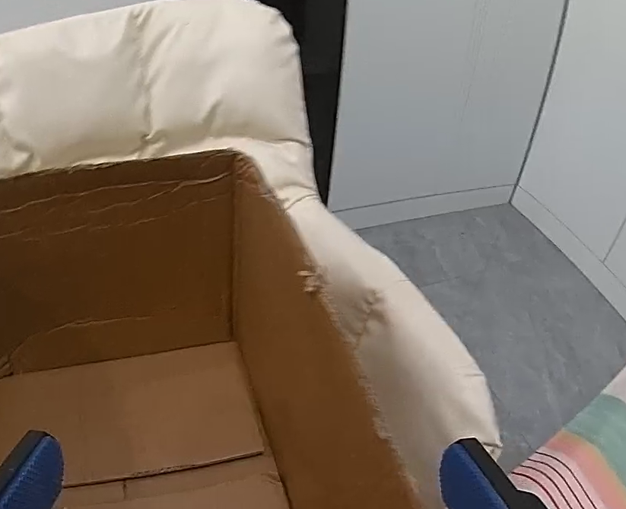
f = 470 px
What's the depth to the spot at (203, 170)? 34 centimeters
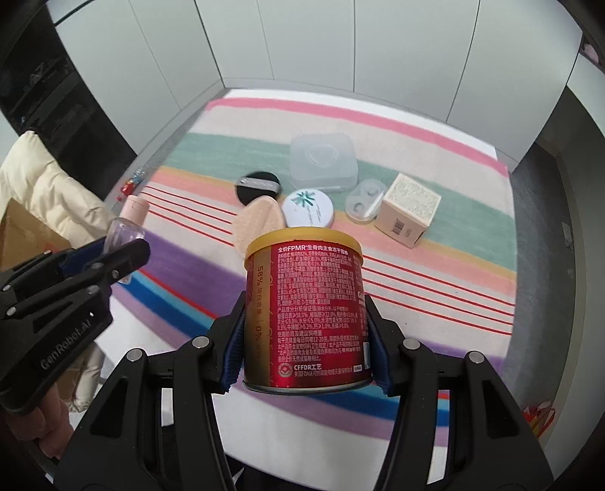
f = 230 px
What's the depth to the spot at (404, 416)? 4 centimeters
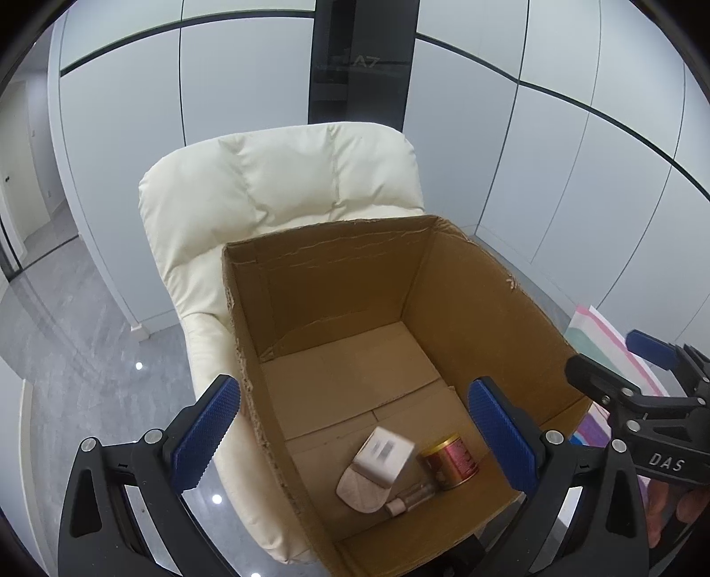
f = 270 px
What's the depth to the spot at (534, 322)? 24 centimeters
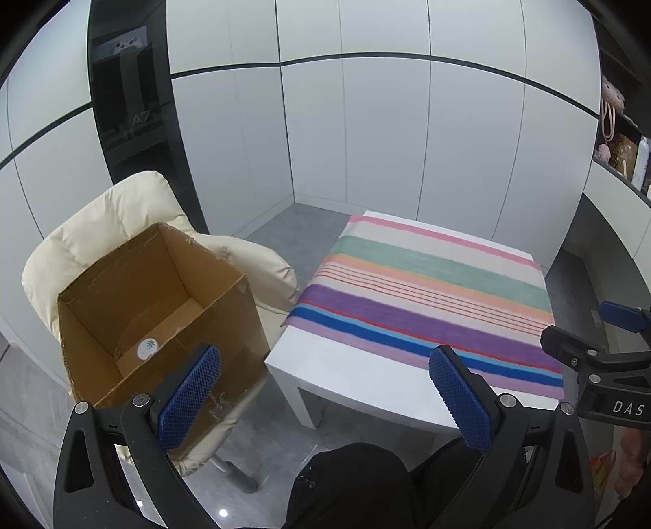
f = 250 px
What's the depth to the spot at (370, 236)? 64 centimeters
